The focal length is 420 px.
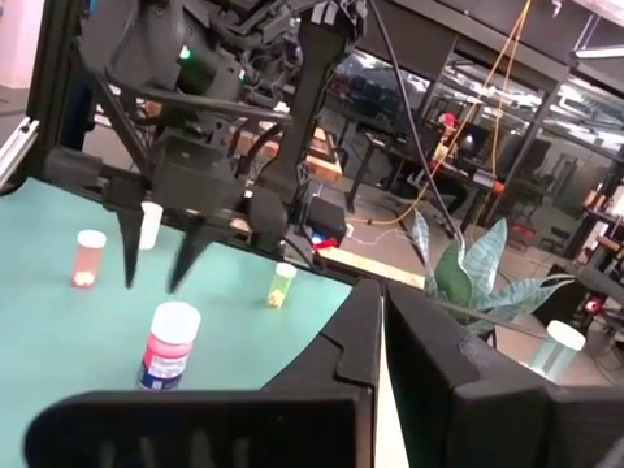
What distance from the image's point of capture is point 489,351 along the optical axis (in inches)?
2.67

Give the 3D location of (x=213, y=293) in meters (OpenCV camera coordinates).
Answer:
(-0.128, 0.078, 0.574)

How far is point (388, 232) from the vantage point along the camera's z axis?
394.6 centimetres

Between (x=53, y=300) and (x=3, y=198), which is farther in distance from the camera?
(x=3, y=198)

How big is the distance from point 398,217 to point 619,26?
9.755 feet

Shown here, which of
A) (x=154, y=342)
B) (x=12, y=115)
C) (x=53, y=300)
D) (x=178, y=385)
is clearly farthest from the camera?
(x=12, y=115)

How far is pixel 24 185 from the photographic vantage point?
0.665m

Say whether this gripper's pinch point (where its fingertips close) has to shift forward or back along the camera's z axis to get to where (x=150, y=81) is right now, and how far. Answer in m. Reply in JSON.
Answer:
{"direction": "forward", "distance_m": 0.163}

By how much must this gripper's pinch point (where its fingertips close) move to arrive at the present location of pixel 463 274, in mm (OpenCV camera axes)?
(140, 25, 327)

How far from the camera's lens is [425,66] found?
175.62 inches

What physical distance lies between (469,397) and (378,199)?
15.589 feet

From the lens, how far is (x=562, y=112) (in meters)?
4.343

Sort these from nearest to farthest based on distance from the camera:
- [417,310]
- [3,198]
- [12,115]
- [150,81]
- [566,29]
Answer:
[417,310], [150,81], [3,198], [12,115], [566,29]

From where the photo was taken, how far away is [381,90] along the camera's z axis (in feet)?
14.512

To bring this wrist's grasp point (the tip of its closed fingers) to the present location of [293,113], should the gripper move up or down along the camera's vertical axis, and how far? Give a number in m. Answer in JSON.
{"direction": "up", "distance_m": 0.191}

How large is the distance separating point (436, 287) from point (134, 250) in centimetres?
30.7

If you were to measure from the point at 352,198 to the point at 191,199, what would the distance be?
167.93 inches

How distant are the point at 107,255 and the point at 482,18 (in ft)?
15.730

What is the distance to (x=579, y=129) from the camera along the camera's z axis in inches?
170.98

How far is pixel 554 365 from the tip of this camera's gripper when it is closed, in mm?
274

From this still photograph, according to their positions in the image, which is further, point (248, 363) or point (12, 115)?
point (12, 115)

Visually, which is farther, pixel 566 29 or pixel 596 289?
pixel 566 29

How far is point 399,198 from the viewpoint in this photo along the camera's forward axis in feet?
15.436

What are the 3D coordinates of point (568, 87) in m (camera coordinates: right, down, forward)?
(2.734, -1.559, 4.273)

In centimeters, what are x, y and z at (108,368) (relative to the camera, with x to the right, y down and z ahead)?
(-18.4, 12.3, 40.3)

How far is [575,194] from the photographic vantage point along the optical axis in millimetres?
4456

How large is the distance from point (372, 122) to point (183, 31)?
175.32 inches
